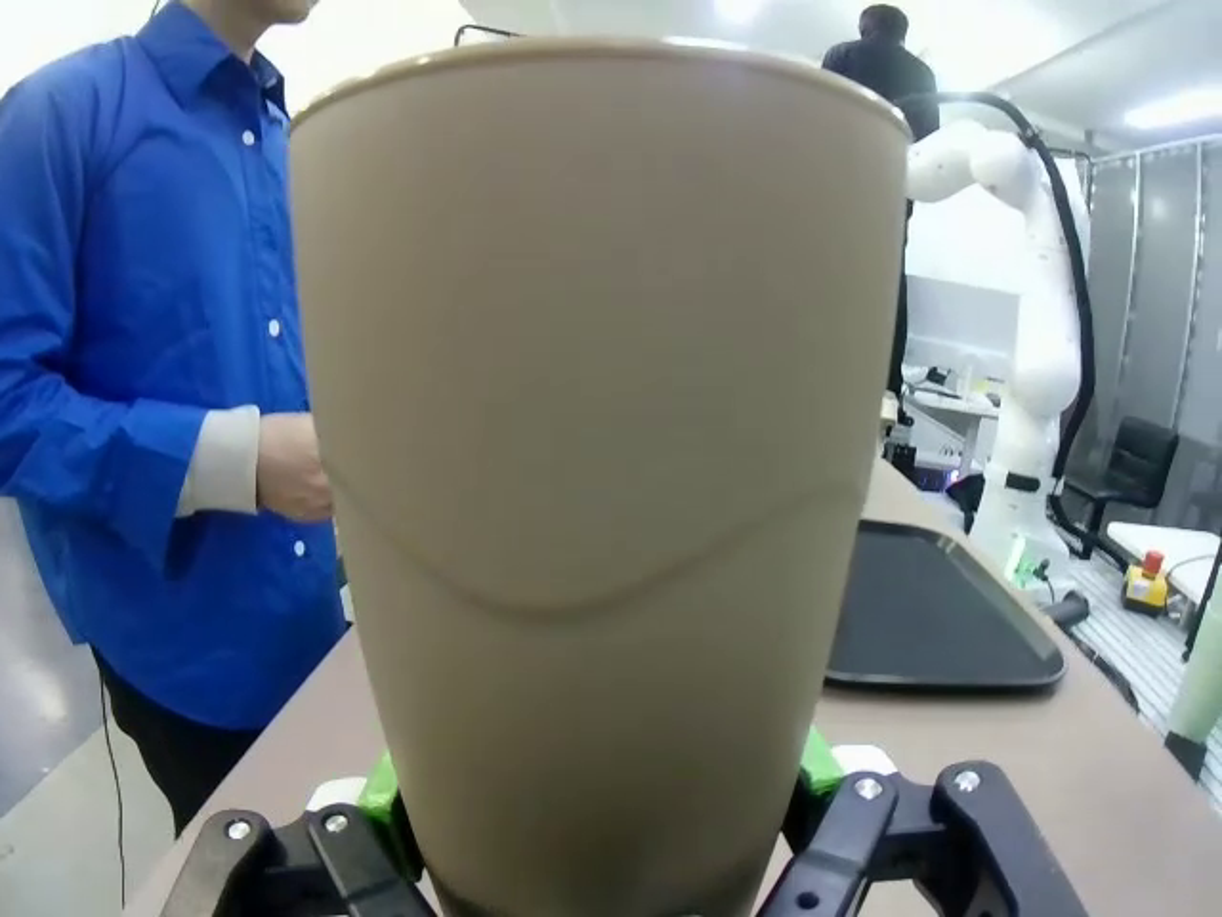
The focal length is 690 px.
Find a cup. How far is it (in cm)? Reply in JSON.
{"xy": [600, 266], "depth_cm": 5.1}
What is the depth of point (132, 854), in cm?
106.6
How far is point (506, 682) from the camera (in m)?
0.067
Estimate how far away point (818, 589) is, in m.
0.072
